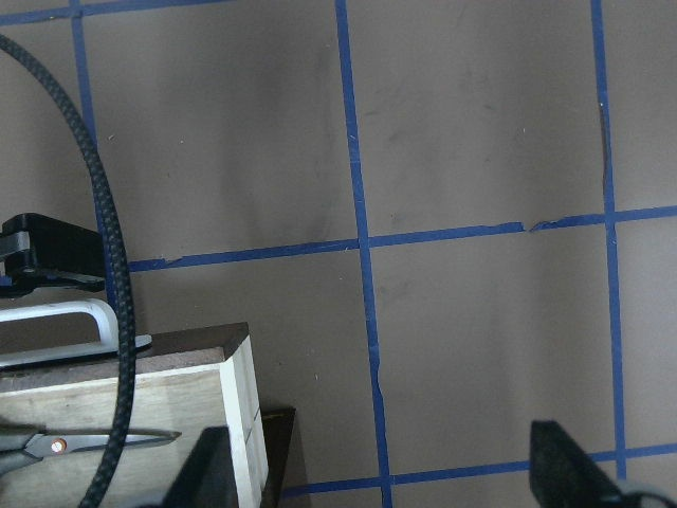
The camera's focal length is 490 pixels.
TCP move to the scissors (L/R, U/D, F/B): Left: 24.2 cm, down: 9.9 cm, forward: 18.1 cm.
